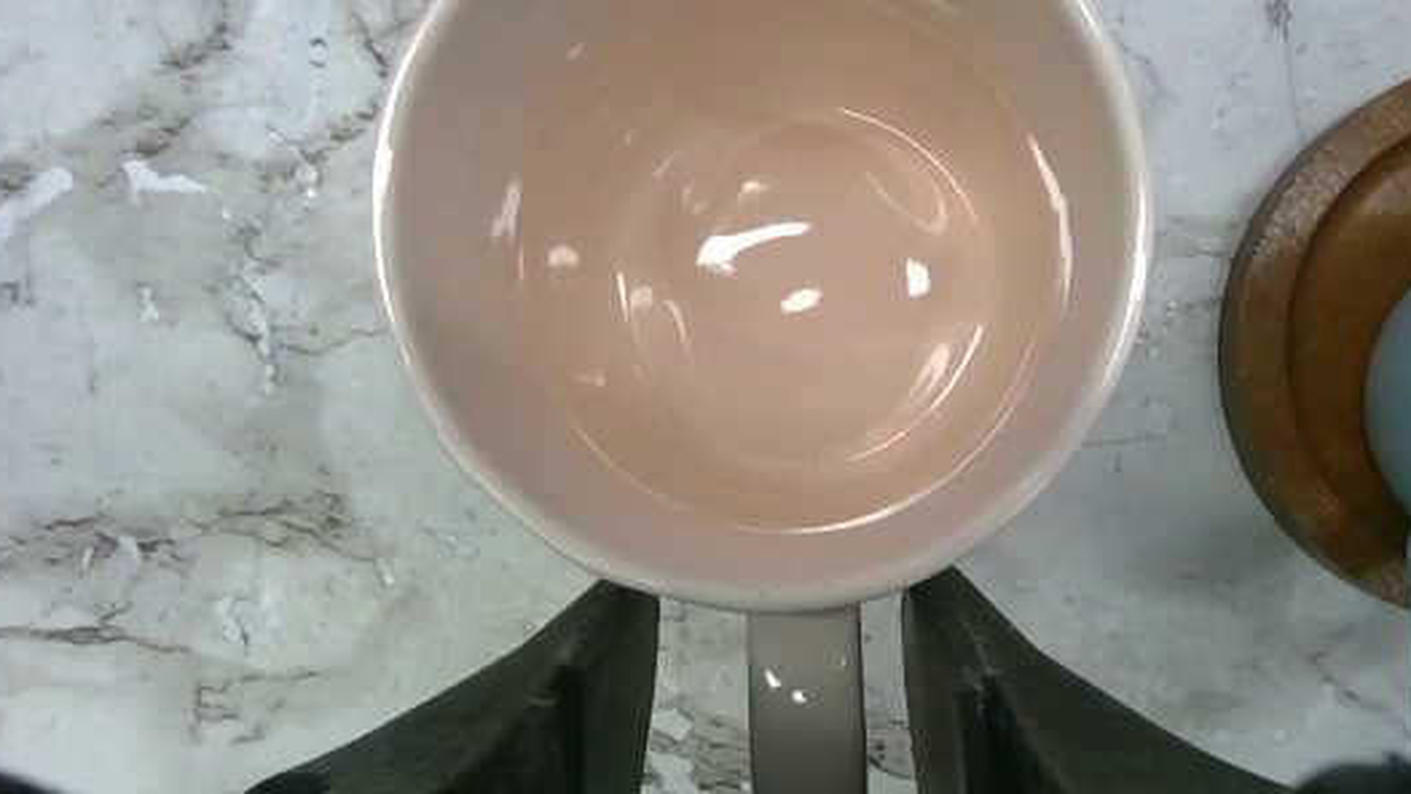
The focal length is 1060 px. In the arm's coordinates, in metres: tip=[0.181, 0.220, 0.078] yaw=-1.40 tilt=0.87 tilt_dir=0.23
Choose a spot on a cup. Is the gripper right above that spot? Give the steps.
Cup: at (765, 202)
Spot straight below the gripper: (780, 585)
Gap right in the picture ≈ -0.002 m
Gap up in the picture ≈ 0.053 m
Picture right, in the arm's axes = (cos(yaw), sin(yaw)) = (cos(-1.40), sin(-1.40)) = (0.170, -0.985)
Picture up, in the arm's axes = (-sin(yaw), cos(yaw)) = (0.985, 0.170)
Move = gap right * picture right + gap up * picture up = -0.002 * (0.170, -0.985) + 0.053 * (0.985, 0.170) = (0.052, 0.011) m
New position = tip + move = (0.181, 0.220) + (0.052, 0.011) = (0.233, 0.231) m
Length of the move = sqrt(0.052^2 + 0.011^2) = 0.053 m
Lined up (within 0.02 m)? 0.053 >= 0.02, so no
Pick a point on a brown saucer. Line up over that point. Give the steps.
Brown saucer: at (1374, 202)
Spot straight below the gripper: (780, 585)
Gap right in the picture ≈ 0.108 m
Gap up in the picture ≈ 0.066 m
Picture right, in the arm's axes = (cos(yaw), sin(yaw)) = (cos(-1.40), sin(-1.40)) = (0.170, -0.985)
Picture up, in the arm's axes = (-sin(yaw), cos(yaw)) = (0.985, 0.170)
Move = gap right * picture right + gap up * picture up = 0.108 * (0.170, -0.985) + 0.066 * (0.985, 0.170) = (0.083, -0.095) m
New position = tip + move = (0.181, 0.220) + (0.083, -0.095) = (0.264, 0.125) m
Length of the move = sqrt(0.083^2 + (-0.095)^2) = 0.126 m
Lined up before the move (within 0.02 m)? 0.126 >= 0.02, so no
